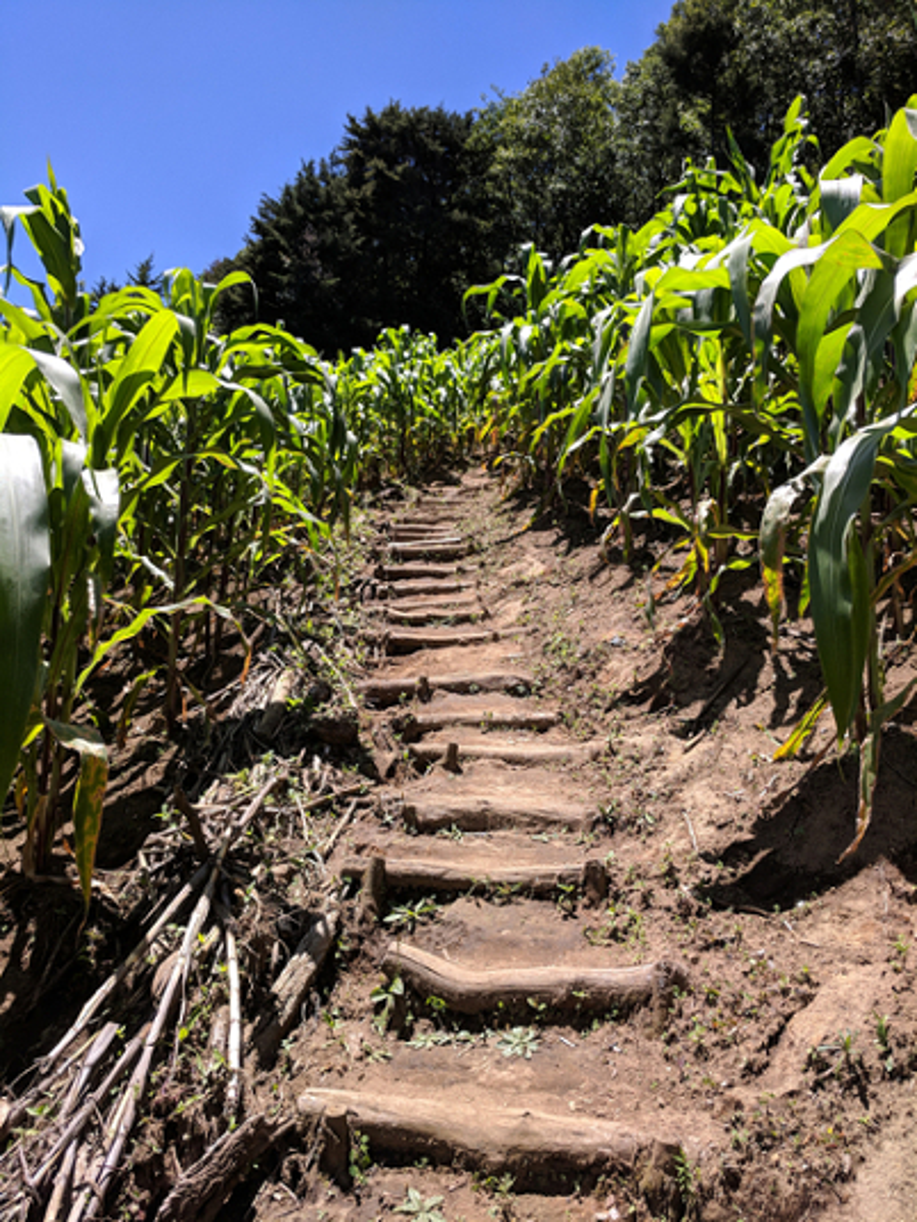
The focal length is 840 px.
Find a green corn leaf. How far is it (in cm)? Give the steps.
Position in the image: (842, 573)
Edge pixels: (838, 737), (849, 438)
Apparent size = sqrt((849 - 838)**2 + (737 - 438)**2) = 299 px
True size ~ 50.0 cm
Distance = focal length * true size / apparent size = 840 * 50.0 / 299 = 140.5 cm
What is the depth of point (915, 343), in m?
1.58
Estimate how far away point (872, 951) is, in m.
1.98
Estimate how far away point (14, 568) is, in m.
1.18
